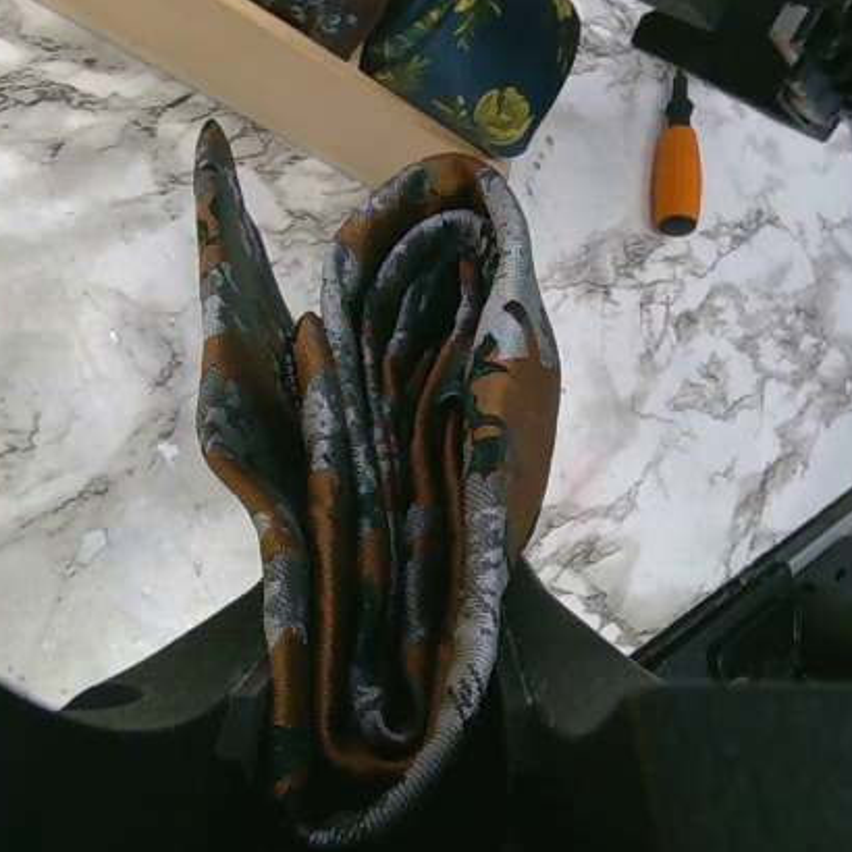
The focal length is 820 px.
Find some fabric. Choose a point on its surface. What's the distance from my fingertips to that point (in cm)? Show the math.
Where the fingertips would meet: pixel (410, 541), depth ≈ 14.9 cm
Fabric: pixel (379, 429), depth ≈ 11.2 cm
Forward = object depth − fingertip depth = 11.2 − 14.9 = -3.7 cm
Right of the fingertips ≈ -0.3 cm
Down from the fingertips ≈ -2.0 cm
Straight-line distance = √(forward² + right² + down²) = √((-3.7)² + (-0.3)² + (-2.0)²) = 4.2 cm
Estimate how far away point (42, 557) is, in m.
0.263
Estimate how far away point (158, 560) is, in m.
0.286
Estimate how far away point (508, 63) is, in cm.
29.5
